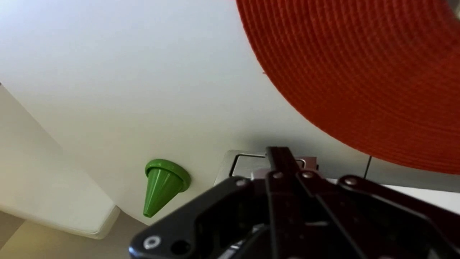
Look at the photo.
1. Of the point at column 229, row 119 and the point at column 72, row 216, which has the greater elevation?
It's the point at column 72, row 216.
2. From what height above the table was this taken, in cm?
The camera is at 18.6cm.
